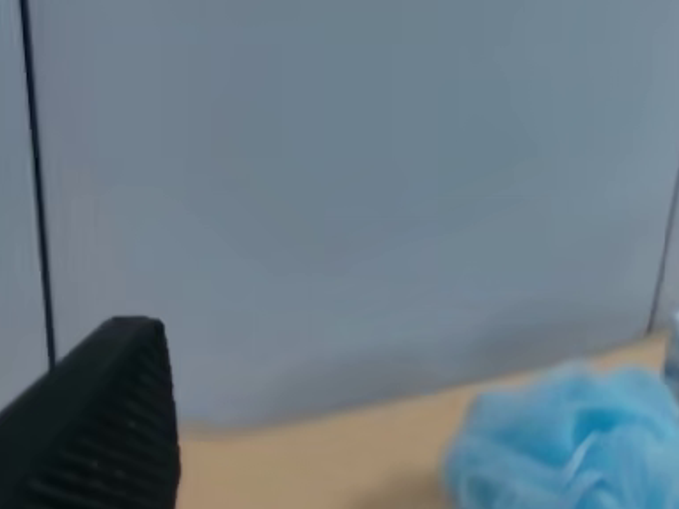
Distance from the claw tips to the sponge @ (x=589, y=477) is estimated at 362 mm.
